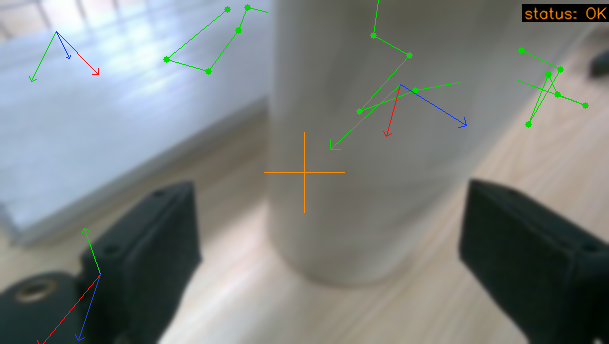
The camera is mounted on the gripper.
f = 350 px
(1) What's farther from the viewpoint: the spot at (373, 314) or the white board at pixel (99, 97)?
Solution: white board at pixel (99, 97)
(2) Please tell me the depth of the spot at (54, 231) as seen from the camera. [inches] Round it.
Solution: 7
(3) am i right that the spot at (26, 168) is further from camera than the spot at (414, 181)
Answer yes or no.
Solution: Yes
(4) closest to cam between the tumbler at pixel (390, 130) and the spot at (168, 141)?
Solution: tumbler at pixel (390, 130)
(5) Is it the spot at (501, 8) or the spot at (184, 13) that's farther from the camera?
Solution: spot at (184, 13)
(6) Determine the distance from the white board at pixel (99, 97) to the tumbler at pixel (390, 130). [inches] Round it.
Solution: 8
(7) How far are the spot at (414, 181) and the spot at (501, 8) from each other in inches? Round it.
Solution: 2
